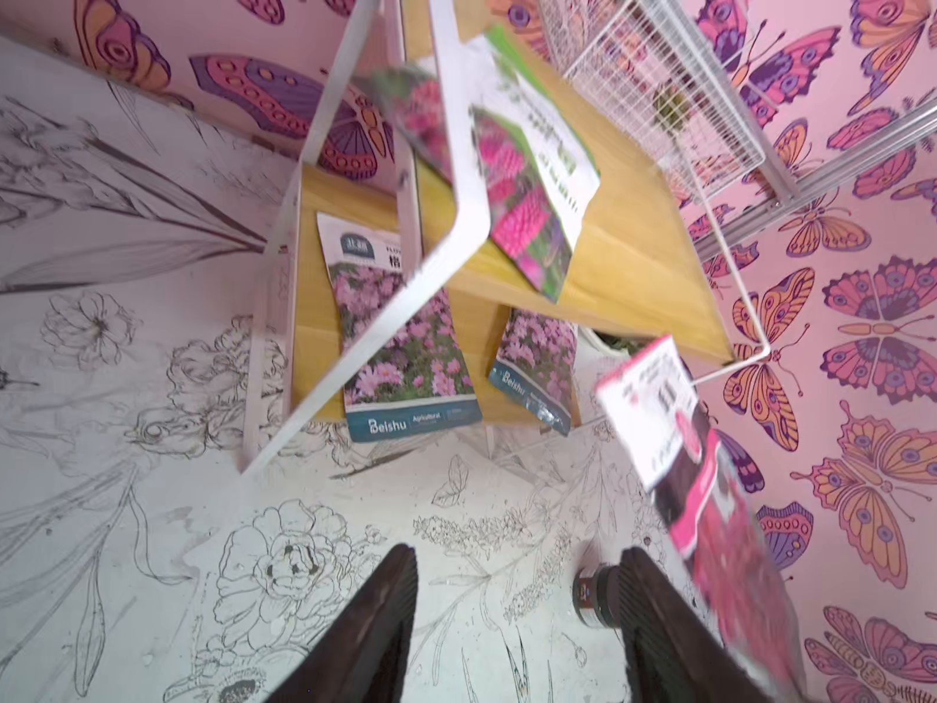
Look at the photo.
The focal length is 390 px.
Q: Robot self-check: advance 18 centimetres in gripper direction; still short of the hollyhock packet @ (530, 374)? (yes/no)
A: Yes
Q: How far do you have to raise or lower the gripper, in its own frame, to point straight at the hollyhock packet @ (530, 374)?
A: 10.8 centimetres down
